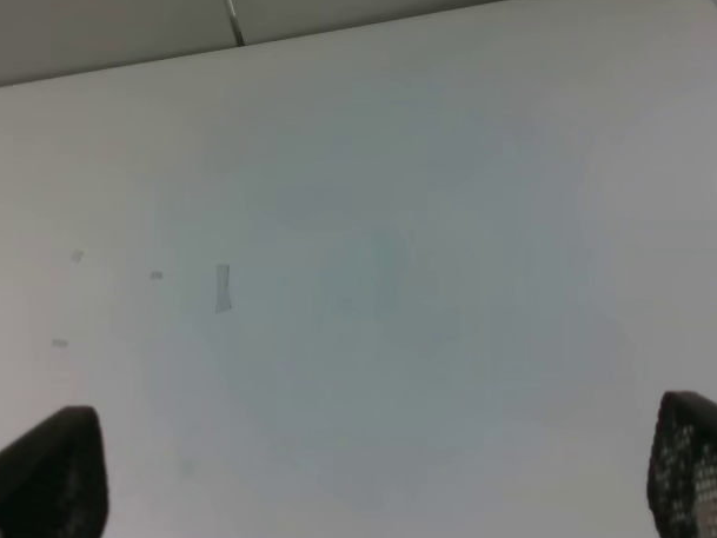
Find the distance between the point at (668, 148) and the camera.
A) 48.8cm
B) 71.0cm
A) 48.8cm

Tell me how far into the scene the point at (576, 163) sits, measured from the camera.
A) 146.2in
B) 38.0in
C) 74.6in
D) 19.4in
D) 19.4in

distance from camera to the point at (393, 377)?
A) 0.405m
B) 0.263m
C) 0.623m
A) 0.405m

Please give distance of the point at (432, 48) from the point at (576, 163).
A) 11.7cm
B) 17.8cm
B) 17.8cm

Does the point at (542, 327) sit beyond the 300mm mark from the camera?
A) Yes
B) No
A) Yes

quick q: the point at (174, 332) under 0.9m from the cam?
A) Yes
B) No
A) Yes

